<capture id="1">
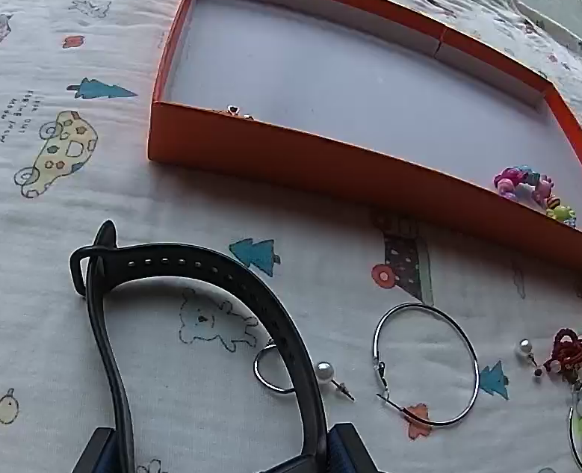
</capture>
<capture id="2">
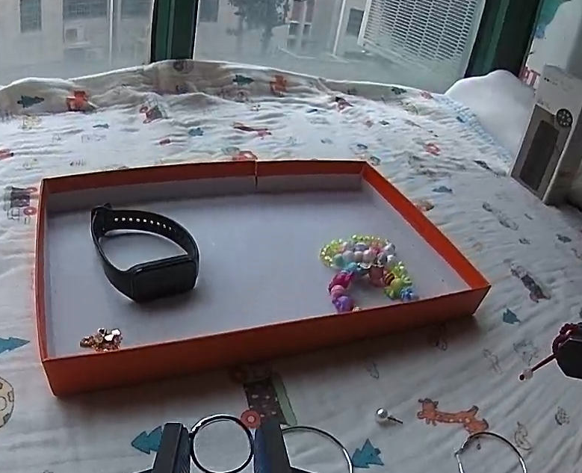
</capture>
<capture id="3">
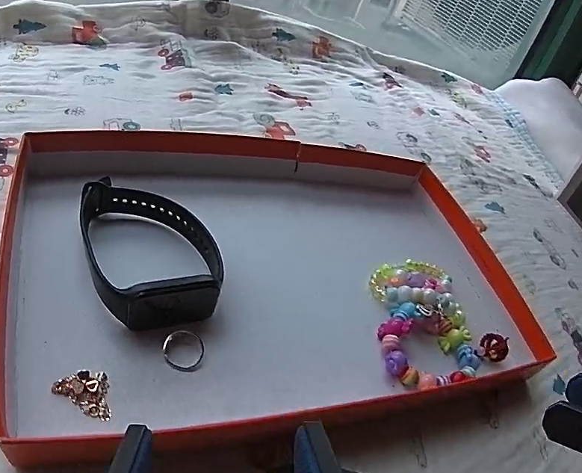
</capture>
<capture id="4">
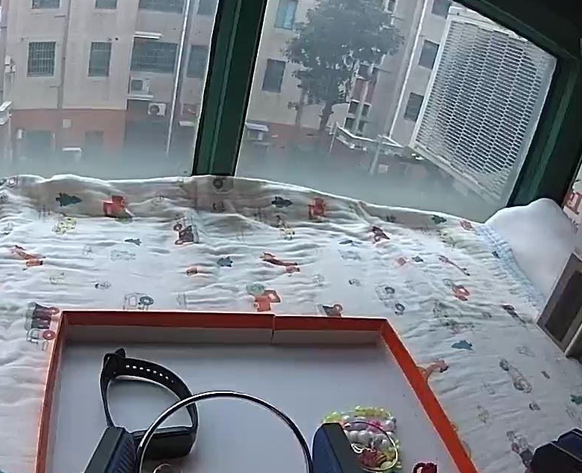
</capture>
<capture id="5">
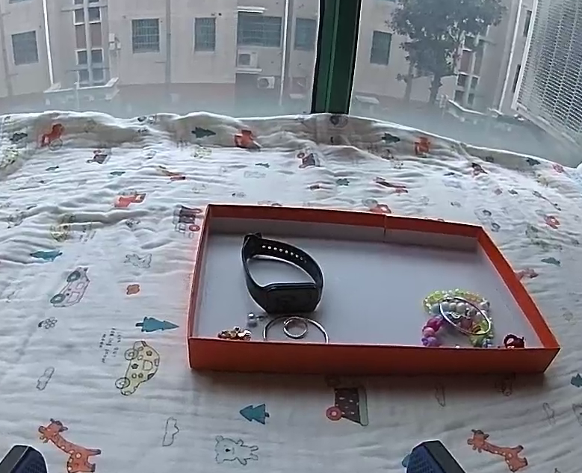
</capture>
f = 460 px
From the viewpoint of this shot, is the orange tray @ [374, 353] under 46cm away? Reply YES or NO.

YES

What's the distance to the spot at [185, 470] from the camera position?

approximately 23.9cm

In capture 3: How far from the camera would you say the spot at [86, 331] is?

approximately 18.9cm

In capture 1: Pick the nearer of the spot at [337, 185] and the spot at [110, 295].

the spot at [110, 295]

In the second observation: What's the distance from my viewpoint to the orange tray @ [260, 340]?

approximately 24.3cm

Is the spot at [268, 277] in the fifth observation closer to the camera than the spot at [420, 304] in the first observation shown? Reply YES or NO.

NO

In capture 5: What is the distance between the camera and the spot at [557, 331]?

approximately 39.6cm

